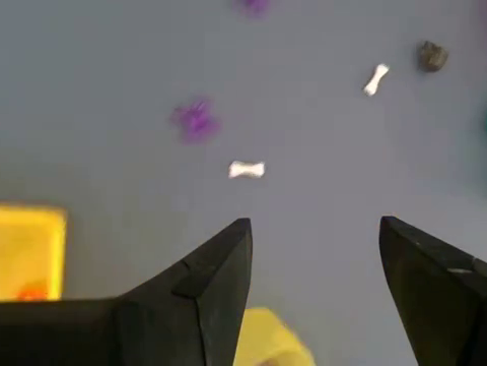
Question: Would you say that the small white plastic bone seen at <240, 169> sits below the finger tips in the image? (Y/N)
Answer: N

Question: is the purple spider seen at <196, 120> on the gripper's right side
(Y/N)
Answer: N

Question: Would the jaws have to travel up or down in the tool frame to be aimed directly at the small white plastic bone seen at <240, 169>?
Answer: down

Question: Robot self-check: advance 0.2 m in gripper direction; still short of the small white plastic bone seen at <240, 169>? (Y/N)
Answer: N

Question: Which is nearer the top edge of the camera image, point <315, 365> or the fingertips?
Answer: the fingertips

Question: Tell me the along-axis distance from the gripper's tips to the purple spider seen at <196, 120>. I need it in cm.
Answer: 13

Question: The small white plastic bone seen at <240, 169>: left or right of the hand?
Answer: left

